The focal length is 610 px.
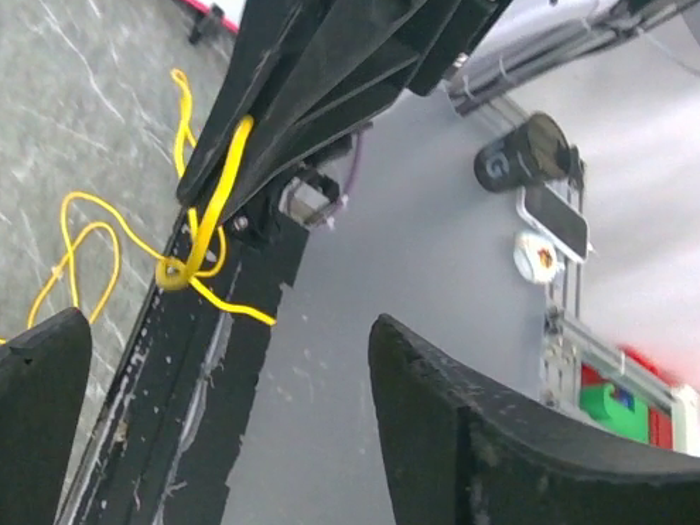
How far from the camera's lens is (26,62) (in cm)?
46.5

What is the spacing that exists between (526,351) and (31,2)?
0.67 m

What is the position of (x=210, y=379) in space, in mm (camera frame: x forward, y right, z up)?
(501, -117, -98)

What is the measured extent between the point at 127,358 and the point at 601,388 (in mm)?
655

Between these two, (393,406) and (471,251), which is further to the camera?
(471,251)

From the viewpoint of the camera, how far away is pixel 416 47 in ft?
0.59

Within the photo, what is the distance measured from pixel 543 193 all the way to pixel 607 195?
0.55 m

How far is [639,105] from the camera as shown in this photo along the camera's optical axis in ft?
3.67

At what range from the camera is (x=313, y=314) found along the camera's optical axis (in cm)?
59.1

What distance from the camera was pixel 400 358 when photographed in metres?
0.12

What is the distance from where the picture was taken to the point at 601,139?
3.960 feet

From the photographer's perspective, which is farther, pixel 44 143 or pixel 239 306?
pixel 239 306

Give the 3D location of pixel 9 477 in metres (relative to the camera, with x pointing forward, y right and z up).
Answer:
(0.093, -0.056, -0.036)

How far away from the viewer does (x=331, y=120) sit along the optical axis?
0.19 m

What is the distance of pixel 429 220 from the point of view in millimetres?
742

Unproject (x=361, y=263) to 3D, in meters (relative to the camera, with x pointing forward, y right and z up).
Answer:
(0.651, 0.010, -0.001)

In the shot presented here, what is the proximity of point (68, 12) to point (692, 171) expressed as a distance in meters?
1.19

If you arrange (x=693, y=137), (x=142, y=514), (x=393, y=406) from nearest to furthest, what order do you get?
(x=393, y=406), (x=142, y=514), (x=693, y=137)

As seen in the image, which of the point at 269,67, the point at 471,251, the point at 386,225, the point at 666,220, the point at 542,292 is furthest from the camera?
the point at 666,220

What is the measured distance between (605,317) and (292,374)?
155.1 cm

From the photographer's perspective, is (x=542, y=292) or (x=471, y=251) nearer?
(x=471, y=251)

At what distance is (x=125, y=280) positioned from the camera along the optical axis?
18.81 inches

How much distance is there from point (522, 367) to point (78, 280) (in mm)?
545
